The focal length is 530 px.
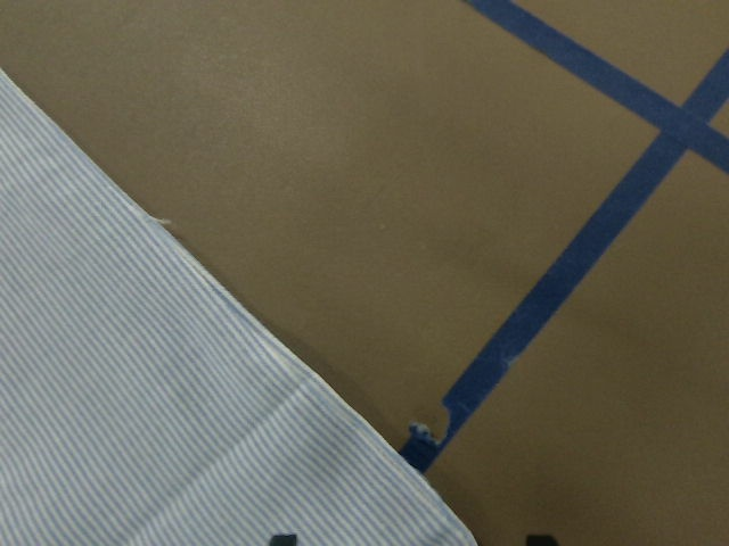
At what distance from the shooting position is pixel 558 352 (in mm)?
164

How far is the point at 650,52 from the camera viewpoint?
17.8 cm

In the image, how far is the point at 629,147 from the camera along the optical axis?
0.173 m

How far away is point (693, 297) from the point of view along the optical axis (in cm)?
16.2

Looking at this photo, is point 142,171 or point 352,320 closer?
point 352,320

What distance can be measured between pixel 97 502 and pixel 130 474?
0.013 m

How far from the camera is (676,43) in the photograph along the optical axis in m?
0.177

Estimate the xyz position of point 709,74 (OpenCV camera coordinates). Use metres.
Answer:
(0.114, -0.065, 0.174)

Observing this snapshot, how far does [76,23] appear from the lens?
0.215 meters

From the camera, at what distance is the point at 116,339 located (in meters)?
0.183

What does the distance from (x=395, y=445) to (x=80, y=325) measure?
4.64 inches

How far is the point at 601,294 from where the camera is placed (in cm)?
16.6

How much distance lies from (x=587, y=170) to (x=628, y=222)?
2.1 cm

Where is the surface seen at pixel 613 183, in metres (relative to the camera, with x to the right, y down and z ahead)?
(0.081, -0.029, 0.172)

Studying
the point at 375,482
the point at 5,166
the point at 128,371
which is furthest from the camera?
the point at 5,166

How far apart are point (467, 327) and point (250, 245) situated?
0.263 ft

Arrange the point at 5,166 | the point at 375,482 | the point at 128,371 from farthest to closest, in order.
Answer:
1. the point at 5,166
2. the point at 128,371
3. the point at 375,482

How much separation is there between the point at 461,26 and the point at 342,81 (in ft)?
0.155

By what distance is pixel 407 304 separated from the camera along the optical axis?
17.4 centimetres

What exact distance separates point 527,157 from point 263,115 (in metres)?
0.096

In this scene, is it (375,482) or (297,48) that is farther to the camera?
(297,48)

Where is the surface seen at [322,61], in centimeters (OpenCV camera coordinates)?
(-1.6, -7.8, 19.5)

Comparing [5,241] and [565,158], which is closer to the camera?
[565,158]
